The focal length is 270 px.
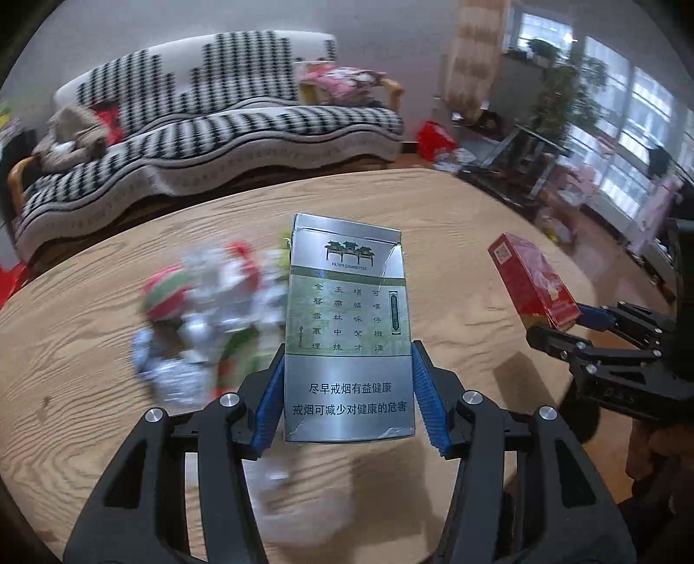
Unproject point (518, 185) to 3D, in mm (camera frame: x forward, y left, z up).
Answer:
(1190, -949, 527)

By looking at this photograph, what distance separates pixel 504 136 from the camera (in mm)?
2082

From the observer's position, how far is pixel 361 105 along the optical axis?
1.042m

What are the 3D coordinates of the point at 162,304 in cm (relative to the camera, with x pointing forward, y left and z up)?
(18.6, 15.7, -2.0)

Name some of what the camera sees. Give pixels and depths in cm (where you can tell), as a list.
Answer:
- round wooden table [87, 347]
- black-and-white striped sofa [204, 143]: 66.4 cm
- silver-green cigarette pack [347, 330]: 10.6 cm
- red cigarette pack [534, 282]: 16.4 cm

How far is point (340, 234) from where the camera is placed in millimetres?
122

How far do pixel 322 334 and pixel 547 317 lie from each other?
0.523 feet

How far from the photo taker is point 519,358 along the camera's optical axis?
24.1 centimetres

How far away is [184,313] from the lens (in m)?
0.201

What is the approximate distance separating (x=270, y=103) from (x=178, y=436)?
4.568 ft

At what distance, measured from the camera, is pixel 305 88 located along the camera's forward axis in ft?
3.553

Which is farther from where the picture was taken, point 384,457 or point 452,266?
point 452,266

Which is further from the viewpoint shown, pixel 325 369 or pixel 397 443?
pixel 397 443

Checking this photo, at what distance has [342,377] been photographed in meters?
0.098

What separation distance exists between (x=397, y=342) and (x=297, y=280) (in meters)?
0.050

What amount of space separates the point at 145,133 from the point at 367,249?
1.237 m

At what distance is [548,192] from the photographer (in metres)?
1.216

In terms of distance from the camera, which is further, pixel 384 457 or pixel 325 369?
pixel 384 457
